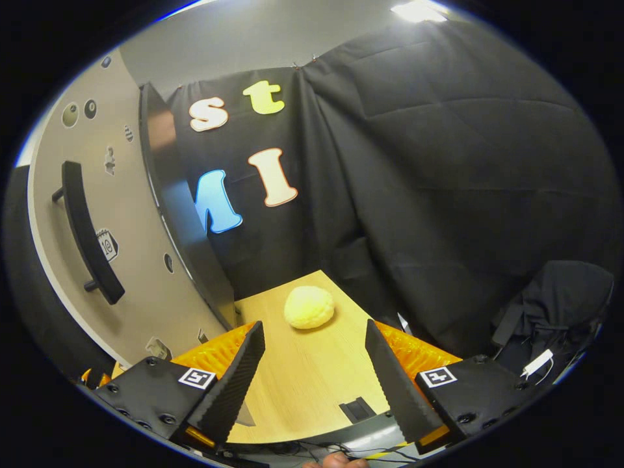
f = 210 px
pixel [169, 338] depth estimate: 19 cm.
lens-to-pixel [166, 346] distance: 17 cm.
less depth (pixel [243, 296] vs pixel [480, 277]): Pixel [480, 277].
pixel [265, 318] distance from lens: 72 cm.
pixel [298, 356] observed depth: 51 cm.
